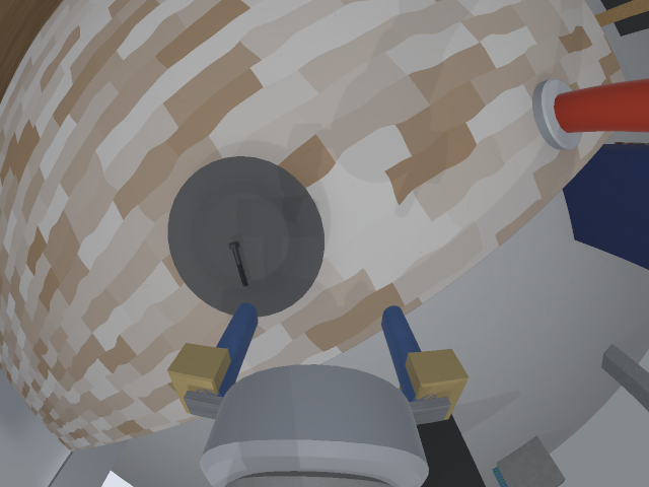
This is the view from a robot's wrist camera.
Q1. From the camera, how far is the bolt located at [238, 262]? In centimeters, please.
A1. roughly 24.3 cm

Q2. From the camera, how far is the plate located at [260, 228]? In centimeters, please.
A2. roughly 24.5 cm

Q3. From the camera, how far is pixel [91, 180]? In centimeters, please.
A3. roughly 22.9 cm

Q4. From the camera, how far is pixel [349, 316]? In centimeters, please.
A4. roughly 27.4 cm

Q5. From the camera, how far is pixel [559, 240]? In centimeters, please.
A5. roughly 106.0 cm

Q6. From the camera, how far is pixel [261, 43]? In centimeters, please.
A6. roughly 20.1 cm

